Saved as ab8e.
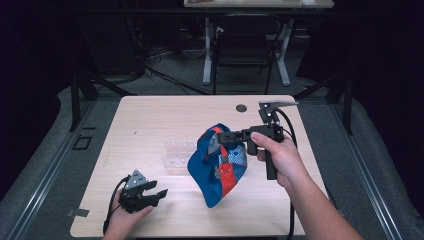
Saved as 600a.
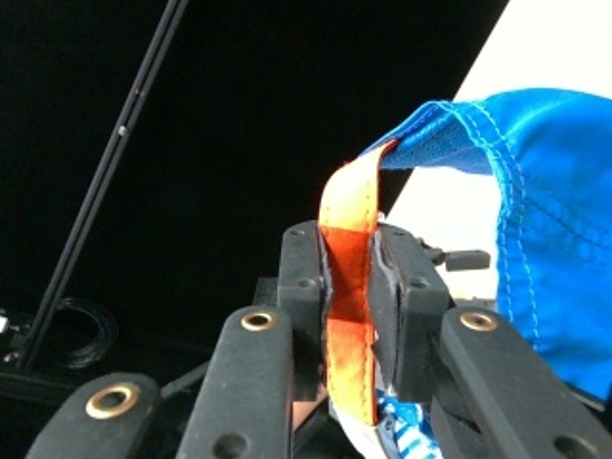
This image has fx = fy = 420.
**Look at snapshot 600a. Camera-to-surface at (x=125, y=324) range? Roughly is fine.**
Approx. 1.3 metres.

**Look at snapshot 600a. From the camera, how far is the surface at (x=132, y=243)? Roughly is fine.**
Approx. 1.2 metres.

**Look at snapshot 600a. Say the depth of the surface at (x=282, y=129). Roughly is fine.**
Approx. 1.2 metres.

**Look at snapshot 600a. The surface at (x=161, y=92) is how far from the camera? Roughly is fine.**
Approx. 1.1 metres.

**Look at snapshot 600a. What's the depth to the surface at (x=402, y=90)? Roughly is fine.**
Approx. 1.3 metres.

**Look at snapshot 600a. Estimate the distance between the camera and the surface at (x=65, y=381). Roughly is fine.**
Approx. 1.2 metres.

